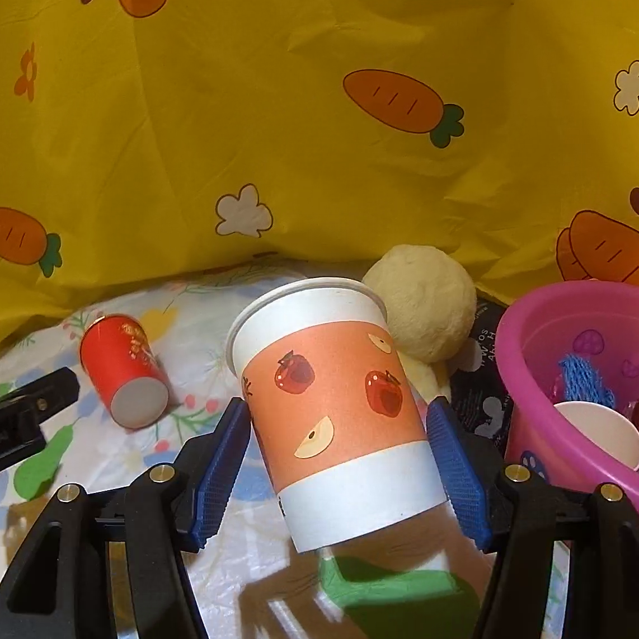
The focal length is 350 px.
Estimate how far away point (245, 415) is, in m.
0.107
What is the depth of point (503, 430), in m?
0.441
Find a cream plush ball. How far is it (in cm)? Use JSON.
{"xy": [428, 292], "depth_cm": 35.1}
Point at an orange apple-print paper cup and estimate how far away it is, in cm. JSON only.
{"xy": [351, 464], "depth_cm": 8.8}
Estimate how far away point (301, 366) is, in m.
0.103
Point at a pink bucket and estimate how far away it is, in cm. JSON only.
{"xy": [621, 325], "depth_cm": 23.1}
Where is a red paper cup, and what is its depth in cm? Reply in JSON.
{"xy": [127, 376], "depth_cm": 21.8}
